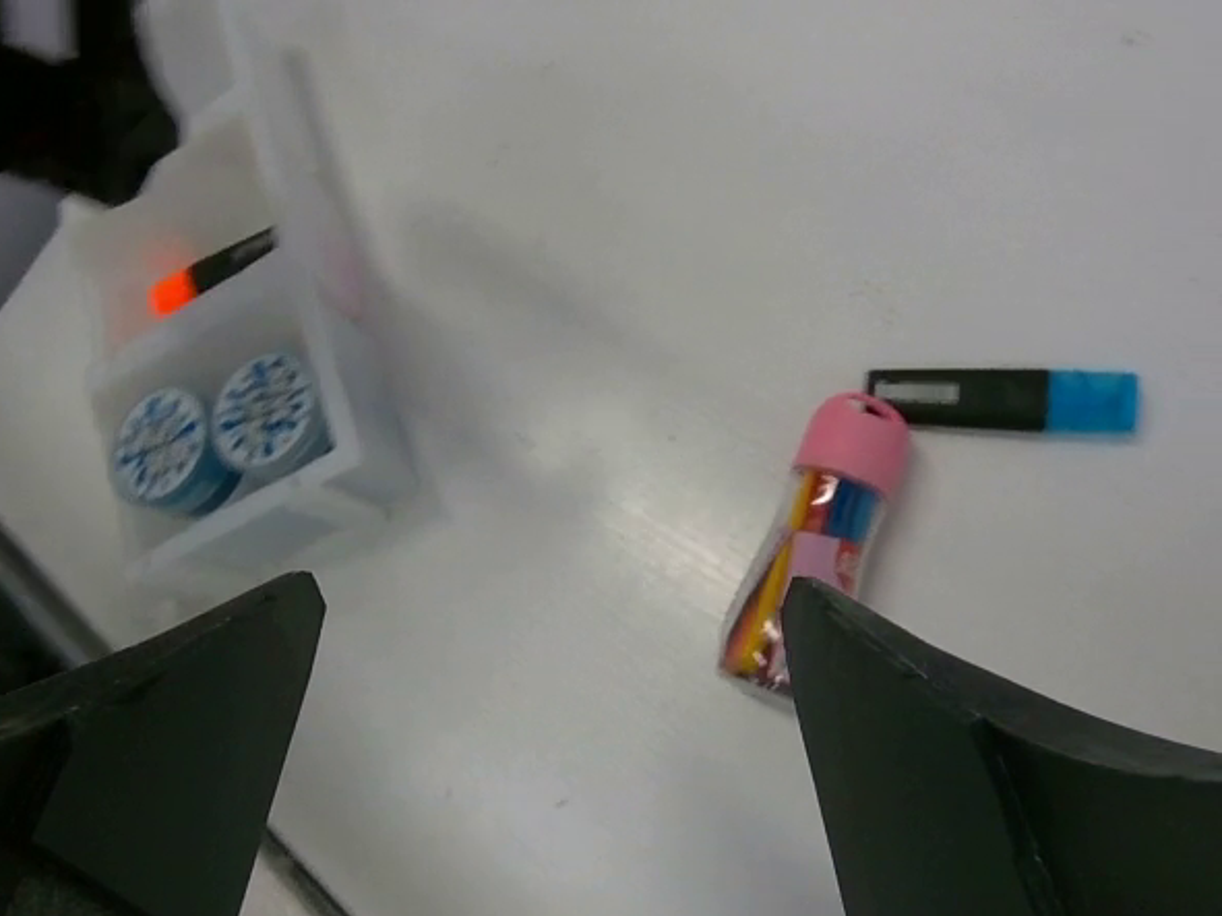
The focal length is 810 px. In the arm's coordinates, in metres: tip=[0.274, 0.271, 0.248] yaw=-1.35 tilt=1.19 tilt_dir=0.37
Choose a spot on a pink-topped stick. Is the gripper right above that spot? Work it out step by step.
Pink-topped stick: pixel (819, 542)
Going straight down, the gripper lands at: (735, 669)
Gap right in the image ≈ 0.035 m
Gap up in the image ≈ 0.048 m
Image right, in the arm's axes = (cos(yaw), sin(yaw)) = (cos(-1.35), sin(-1.35)) = (0.219, -0.976)
Image up, in the arm's axes = (-sin(yaw), cos(yaw)) = (0.976, 0.219)
Move = gap right × image right + gap up × image up = 0.035 × (0.219, -0.976) + 0.048 × (0.976, 0.219) = (0.055, -0.024) m
Goal = tip + move = (0.274, 0.271) + (0.055, -0.024) = (0.329, 0.247) m
Distance to move = √(0.055² + (-0.024)²) = 0.060 m
Lined up (within 0.02 m)? 0.060 ≥ 0.02, so no
